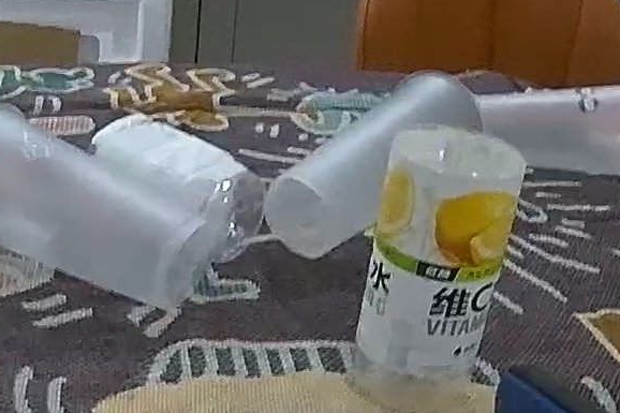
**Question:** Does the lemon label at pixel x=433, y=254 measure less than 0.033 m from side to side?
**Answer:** no

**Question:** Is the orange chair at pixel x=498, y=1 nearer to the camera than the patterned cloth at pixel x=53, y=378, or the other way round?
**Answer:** the patterned cloth

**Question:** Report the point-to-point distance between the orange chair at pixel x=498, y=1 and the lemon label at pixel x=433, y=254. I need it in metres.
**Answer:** 0.881 m

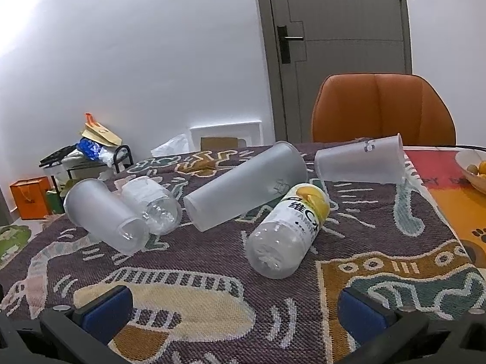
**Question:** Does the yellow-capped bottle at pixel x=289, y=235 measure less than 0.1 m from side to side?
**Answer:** yes

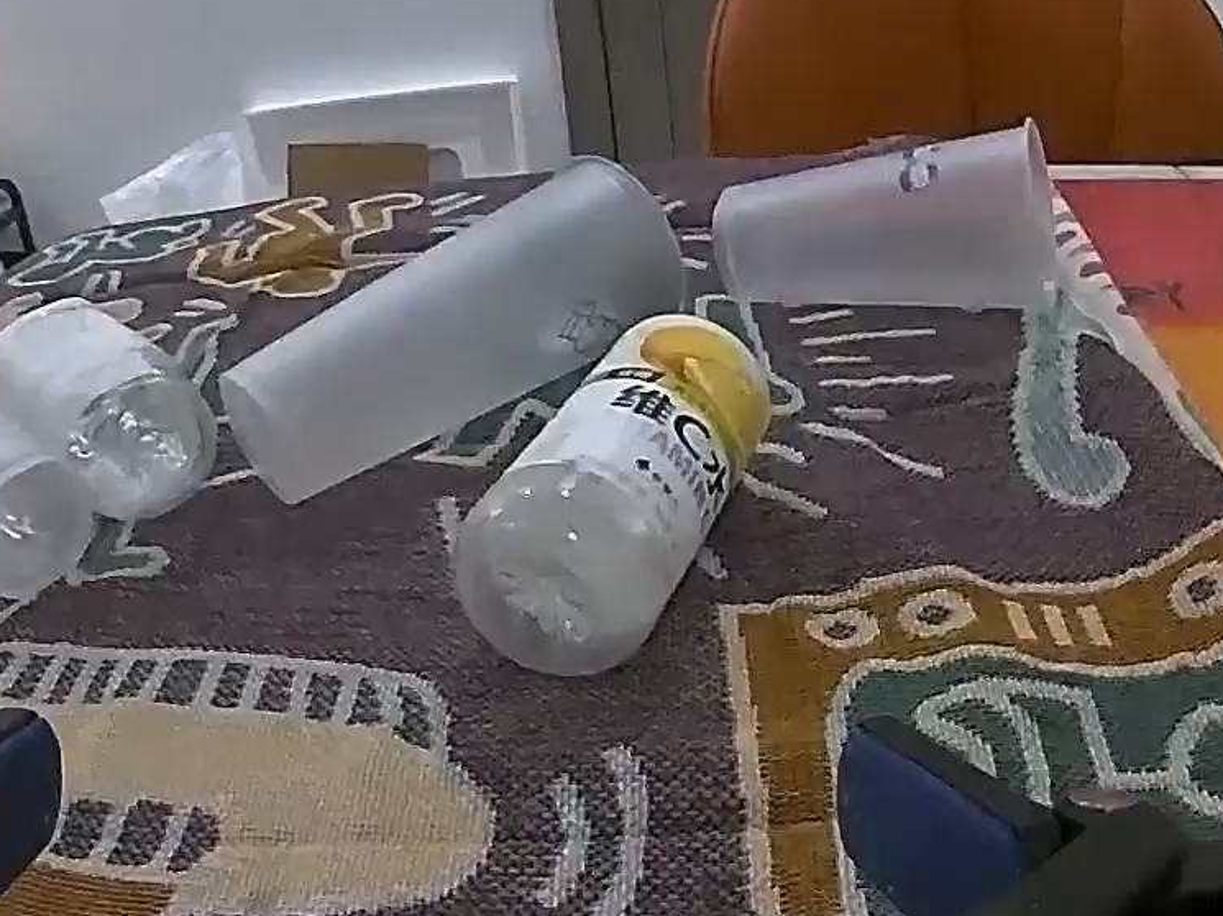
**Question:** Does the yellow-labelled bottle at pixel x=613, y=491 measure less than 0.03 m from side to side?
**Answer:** no

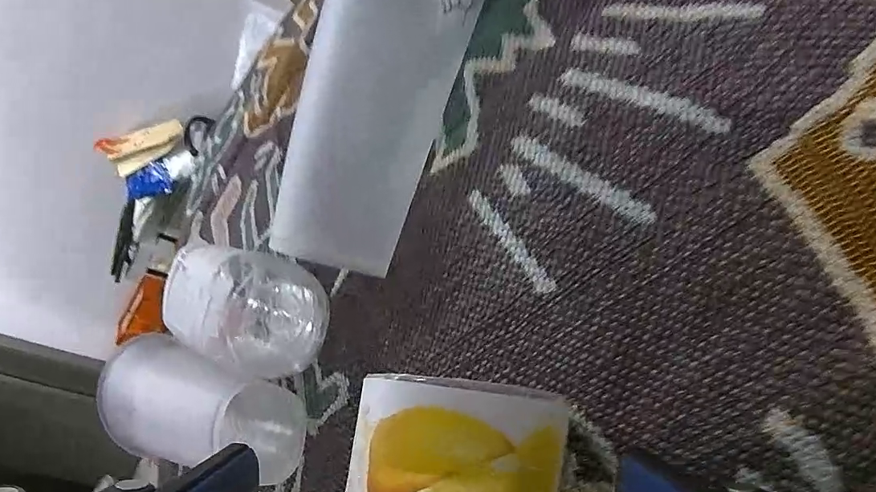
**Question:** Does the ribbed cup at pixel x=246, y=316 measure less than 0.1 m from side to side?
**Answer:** yes

